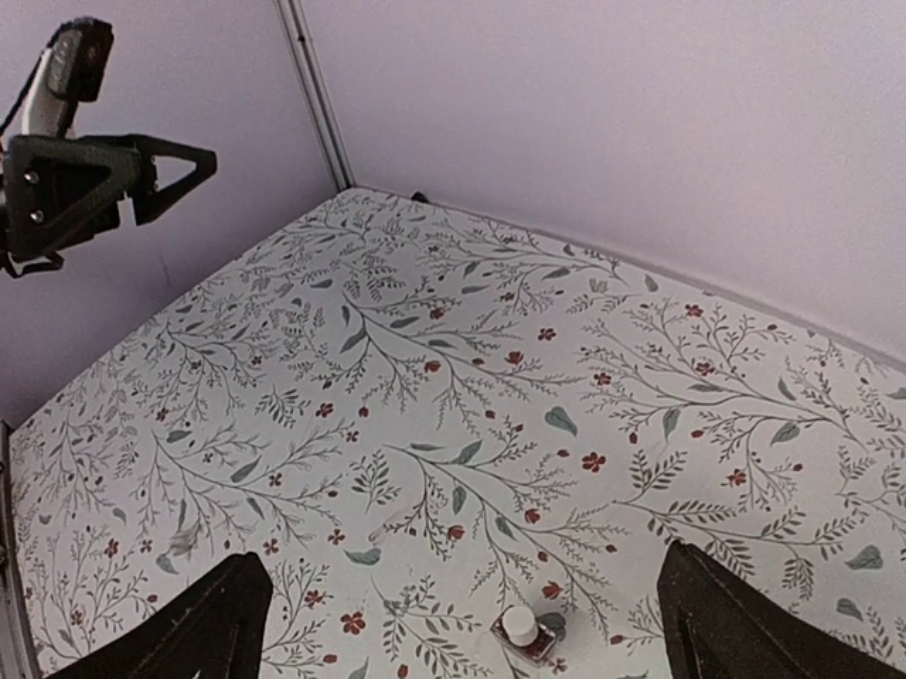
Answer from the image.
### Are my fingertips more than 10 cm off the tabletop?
Yes.

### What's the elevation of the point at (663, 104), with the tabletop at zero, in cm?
It's 17 cm up.

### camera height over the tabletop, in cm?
The camera is at 30 cm.

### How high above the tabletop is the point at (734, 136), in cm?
Its height is 15 cm.

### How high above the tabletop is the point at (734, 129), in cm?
Its height is 16 cm.

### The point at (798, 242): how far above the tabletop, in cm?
Its height is 7 cm.

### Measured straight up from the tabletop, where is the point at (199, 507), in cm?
Its height is 0 cm.

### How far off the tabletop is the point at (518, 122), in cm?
It's 13 cm up.

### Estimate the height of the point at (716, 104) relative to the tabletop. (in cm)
It's 18 cm up.

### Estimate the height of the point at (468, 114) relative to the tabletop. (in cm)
It's 13 cm up.

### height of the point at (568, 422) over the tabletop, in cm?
Its height is 0 cm.

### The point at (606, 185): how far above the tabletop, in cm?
It's 7 cm up.

